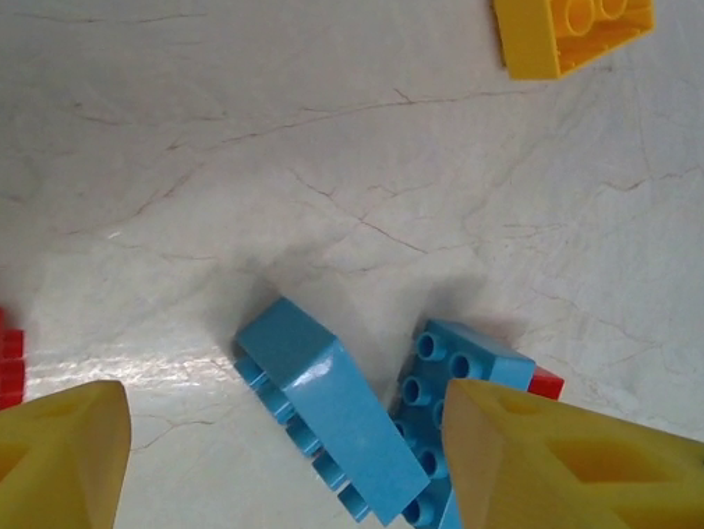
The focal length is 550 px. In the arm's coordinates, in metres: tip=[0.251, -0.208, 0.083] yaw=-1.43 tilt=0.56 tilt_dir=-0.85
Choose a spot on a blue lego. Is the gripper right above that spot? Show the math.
Blue lego: at (296, 364)
Going straight down, the gripper lands at: (173, 299)
Offset right in the image: about 0.022 m
Offset up in the image: about -0.012 m
Image right, in the arm's axes = (cos(yaw), sin(yaw)) = (cos(-1.43), sin(-1.43)) = (0.140, -0.990)
Image up, in the arm's axes = (-sin(yaw), cos(yaw)) = (0.990, 0.140)
Move = offset right * image right + offset up * image up = 0.022 * (0.140, -0.990) + (-0.012) * (0.990, 0.140) = (-0.009, -0.023) m
Goal = tip + move = (0.251, -0.208) + (-0.009, -0.023) = (0.242, -0.231) m
Length of the move = sqrt((-0.009)^2 + (-0.023)^2) = 0.025 m
Lined up (within 0.02 m)? 0.025 >= 0.02, so no
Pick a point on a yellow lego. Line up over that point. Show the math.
Yellow lego: at (565, 13)
Going straight down, the gripper lands at: (173, 299)
Offset right in the image: about 0.115 m
Offset up in the image: about 0.079 m
Image right, in the arm's axes = (cos(yaw), sin(yaw)) = (cos(-1.43), sin(-1.43)) = (0.140, -0.990)
Image up, in the arm's axes = (-sin(yaw), cos(yaw)) = (0.990, 0.140)
Move = offset right * image right + offset up * image up = 0.115 * (0.140, -0.990) + 0.079 * (0.990, 0.140) = (0.094, -0.103) m
Goal = tip + move = (0.251, -0.208) + (0.094, -0.103) = (0.345, -0.311) m
Length of the move = sqrt(0.094^2 + (-0.103)^2) = 0.139 m
Lined up before the move (within 0.02 m)? 0.139 >= 0.02, so no
